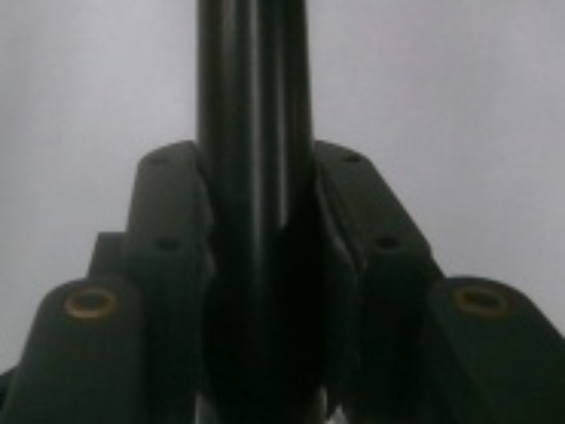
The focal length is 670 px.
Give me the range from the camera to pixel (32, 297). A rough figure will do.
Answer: 15 centimetres
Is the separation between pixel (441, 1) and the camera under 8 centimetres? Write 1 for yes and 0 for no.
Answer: 0
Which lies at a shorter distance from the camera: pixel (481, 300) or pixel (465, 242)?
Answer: pixel (481, 300)
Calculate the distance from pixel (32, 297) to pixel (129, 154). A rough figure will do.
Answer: 4 centimetres
